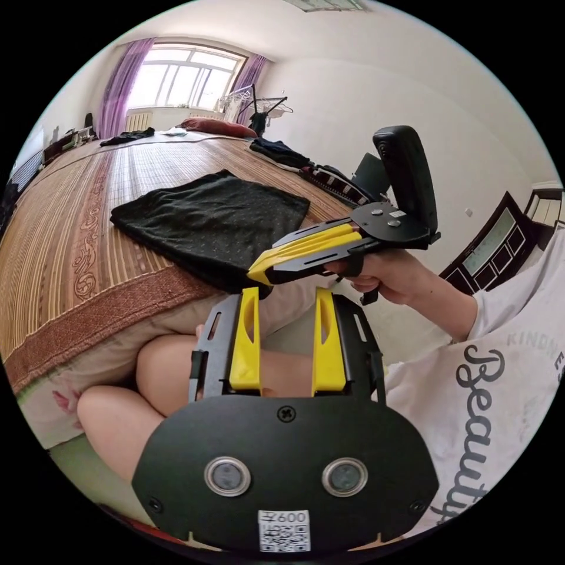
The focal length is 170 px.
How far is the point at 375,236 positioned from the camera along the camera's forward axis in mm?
113

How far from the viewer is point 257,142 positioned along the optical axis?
82.2 cm

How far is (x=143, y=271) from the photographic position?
21.0 centimetres

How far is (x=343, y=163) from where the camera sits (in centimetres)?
249.4

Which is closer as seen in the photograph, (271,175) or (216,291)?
(216,291)

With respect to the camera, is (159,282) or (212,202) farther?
(212,202)

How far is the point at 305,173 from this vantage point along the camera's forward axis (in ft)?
2.719

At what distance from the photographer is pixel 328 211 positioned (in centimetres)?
60.5

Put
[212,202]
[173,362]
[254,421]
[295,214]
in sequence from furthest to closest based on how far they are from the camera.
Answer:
[295,214], [212,202], [173,362], [254,421]

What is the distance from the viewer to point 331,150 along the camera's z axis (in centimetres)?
251.0

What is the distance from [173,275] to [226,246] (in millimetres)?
120

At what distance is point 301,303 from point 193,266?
270 millimetres

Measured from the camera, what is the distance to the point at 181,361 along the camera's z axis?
170 mm

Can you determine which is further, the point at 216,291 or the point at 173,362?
the point at 216,291

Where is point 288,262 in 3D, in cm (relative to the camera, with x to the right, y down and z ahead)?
(0.1, -2.0, 12.9)

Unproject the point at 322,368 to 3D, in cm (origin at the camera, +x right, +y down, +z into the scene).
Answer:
(1.6, 3.7, 6.9)

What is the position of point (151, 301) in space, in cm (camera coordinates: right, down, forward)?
(-19.4, 2.0, 19.0)

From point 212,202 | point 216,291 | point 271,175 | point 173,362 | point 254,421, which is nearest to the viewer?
point 254,421

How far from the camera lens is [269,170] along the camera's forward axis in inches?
28.62

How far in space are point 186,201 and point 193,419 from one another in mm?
453

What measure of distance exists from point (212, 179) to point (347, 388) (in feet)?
2.038

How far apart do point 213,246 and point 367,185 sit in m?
2.693

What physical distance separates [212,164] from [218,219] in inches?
20.54
